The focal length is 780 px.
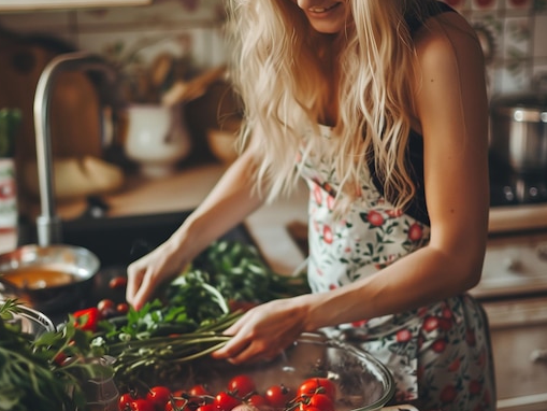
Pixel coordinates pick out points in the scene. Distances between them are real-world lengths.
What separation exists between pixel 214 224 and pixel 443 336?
0.44 meters

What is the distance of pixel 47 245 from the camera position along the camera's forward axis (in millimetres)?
1558

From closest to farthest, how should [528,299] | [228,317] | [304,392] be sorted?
[304,392] < [228,317] < [528,299]

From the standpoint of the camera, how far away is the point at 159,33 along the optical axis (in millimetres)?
2283

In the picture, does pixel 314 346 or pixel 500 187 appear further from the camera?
pixel 500 187

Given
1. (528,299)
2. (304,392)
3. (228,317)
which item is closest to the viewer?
(304,392)

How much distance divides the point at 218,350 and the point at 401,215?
351mm

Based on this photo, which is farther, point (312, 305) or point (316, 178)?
point (316, 178)

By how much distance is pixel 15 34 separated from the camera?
219 centimetres

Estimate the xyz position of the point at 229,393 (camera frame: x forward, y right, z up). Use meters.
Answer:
(0.95, -0.05, -0.23)

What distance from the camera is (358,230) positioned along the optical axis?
120cm

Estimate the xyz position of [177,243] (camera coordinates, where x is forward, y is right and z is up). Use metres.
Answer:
(1.33, -0.16, -0.07)

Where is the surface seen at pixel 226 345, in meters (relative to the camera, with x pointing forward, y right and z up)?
(1.01, -0.06, -0.18)

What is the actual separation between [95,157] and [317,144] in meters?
1.19

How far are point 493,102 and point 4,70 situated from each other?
1.43 m

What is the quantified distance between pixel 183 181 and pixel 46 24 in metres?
0.59

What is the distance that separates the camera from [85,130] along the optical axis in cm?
224

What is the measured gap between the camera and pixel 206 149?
2395 mm

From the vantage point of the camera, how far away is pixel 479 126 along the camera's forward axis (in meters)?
1.02

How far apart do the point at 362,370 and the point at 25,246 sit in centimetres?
86

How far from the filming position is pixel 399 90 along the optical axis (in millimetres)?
1047

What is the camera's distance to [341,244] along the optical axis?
48.1 inches
